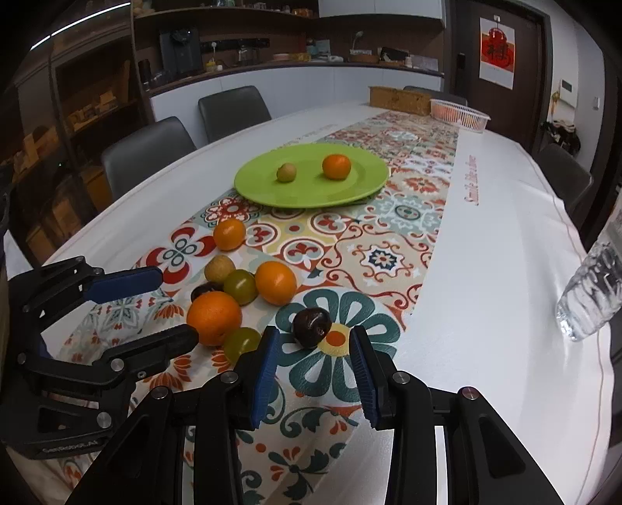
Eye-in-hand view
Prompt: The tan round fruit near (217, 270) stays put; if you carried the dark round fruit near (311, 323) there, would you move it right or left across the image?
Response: Left

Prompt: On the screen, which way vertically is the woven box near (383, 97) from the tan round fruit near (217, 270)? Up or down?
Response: Up

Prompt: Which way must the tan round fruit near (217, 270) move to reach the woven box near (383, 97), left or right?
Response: Right

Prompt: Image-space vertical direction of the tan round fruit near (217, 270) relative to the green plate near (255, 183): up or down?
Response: Down

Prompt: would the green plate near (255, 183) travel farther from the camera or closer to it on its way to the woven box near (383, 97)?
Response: Farther

